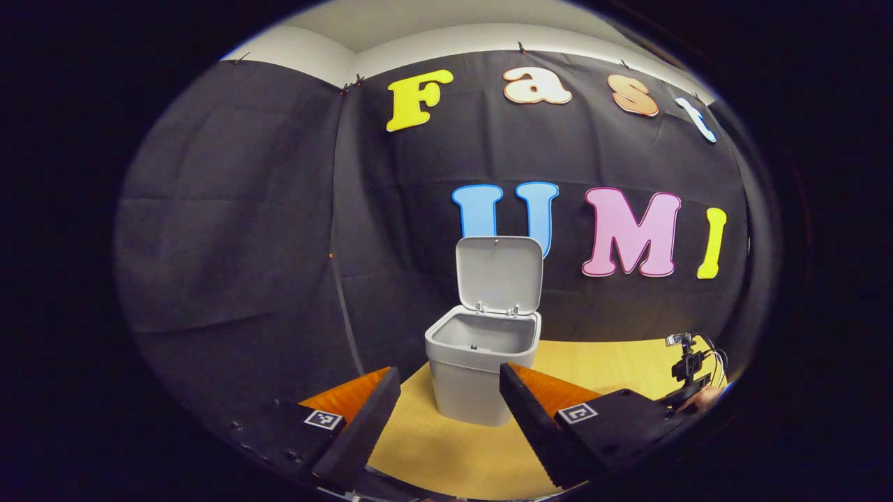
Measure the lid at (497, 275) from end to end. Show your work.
True size: about 19.7 cm
Endpoints: (457, 275), (542, 275)
Size in the image = 542 - 457 = 85 px
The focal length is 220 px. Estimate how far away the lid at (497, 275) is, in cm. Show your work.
Depth = focal length * true size / size in the image = 220 * 19.7 / 85 = 51.0 cm
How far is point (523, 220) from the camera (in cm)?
67.0
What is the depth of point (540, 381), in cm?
9.8
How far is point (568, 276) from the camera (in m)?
0.66
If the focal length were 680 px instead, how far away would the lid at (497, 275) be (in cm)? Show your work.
Depth = focal length * true size / size in the image = 680 * 19.7 / 85 = 157.6 cm
